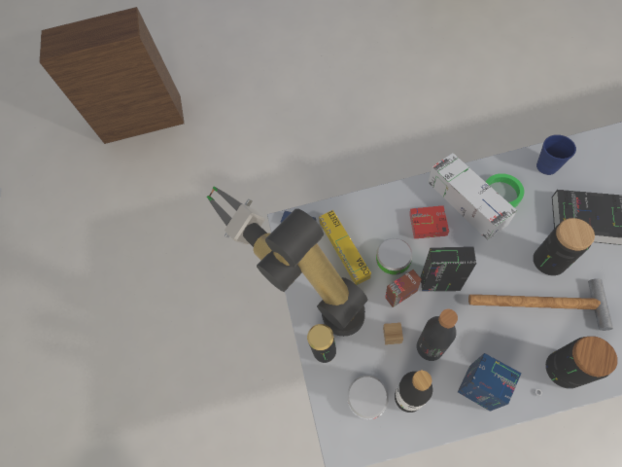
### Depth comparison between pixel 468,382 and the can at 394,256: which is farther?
can at 394,256

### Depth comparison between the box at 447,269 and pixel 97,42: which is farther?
pixel 97,42

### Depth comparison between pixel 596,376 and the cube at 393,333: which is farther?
cube at 393,333

